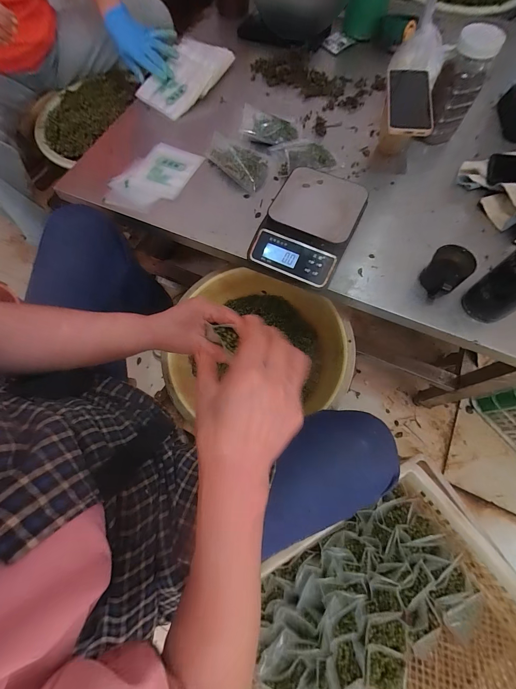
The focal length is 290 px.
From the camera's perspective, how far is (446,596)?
0.47 m

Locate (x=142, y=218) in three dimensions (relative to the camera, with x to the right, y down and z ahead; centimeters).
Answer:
(-22.7, -24.6, 57.2)

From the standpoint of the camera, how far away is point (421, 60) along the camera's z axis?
2.204ft

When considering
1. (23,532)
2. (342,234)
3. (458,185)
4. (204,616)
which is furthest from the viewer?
(458,185)

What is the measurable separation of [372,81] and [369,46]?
216mm

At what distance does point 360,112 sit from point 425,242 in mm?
393

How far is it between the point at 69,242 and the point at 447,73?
31.34 inches

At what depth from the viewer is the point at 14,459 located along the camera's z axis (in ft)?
0.71

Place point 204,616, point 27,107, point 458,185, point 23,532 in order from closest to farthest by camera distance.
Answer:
point 23,532
point 204,616
point 458,185
point 27,107

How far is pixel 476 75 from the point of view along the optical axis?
1.764ft

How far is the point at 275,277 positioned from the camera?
1.756 feet

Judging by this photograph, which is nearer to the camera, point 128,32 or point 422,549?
point 422,549

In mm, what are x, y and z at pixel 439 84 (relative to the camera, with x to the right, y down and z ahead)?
(367, -525, 589)

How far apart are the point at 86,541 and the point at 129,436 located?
0.17 metres

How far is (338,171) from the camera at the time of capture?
2.023 feet

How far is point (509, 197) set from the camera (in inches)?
21.63

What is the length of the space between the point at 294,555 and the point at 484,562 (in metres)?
0.31

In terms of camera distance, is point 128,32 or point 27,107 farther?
point 27,107

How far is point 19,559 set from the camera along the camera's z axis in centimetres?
17.4

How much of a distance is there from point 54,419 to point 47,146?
870 mm

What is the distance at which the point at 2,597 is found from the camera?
0.508ft

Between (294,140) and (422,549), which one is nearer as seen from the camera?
(422,549)

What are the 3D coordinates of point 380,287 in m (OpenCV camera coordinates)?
(0.213, -0.100, 0.509)
